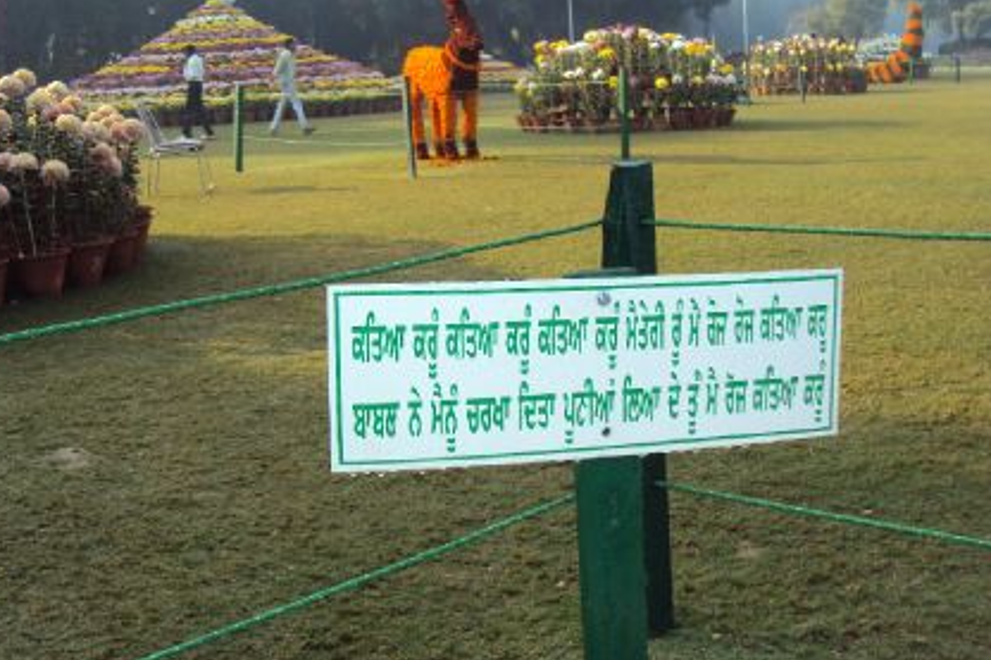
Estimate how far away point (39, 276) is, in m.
7.422
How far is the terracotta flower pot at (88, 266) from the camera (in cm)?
779.3
